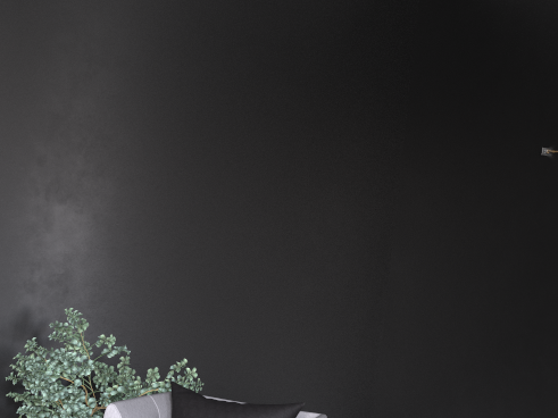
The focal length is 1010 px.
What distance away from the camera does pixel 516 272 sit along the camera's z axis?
5235 mm

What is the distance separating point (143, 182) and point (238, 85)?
809 millimetres

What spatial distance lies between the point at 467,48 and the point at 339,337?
6.05ft

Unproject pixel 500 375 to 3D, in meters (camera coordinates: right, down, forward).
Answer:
(1.12, 0.85, 5.23)

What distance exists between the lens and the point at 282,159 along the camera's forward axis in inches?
235

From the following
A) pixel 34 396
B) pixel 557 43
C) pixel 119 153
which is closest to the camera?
pixel 34 396

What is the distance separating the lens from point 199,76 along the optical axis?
18.9 feet

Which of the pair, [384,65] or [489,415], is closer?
[489,415]

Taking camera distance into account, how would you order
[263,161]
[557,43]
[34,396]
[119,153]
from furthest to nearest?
[263,161] → [119,153] → [557,43] → [34,396]

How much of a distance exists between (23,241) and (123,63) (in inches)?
44.8

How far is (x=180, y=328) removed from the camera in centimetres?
568

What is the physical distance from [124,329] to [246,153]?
1243 mm

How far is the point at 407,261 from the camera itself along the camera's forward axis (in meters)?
6.13

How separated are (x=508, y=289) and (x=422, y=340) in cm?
78

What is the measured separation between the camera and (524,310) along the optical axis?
5.14 metres

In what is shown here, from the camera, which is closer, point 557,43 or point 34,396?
point 34,396

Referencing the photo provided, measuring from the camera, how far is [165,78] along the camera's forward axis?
567 cm

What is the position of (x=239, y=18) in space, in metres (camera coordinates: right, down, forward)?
(-0.23, -1.10, 5.88)

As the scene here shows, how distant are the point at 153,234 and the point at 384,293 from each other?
154 cm

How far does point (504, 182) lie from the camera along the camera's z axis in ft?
17.8

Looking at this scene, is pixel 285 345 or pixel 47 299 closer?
pixel 47 299

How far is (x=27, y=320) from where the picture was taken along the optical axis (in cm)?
530

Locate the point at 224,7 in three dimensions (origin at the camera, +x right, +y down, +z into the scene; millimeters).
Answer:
(-317, -1162, 5838)
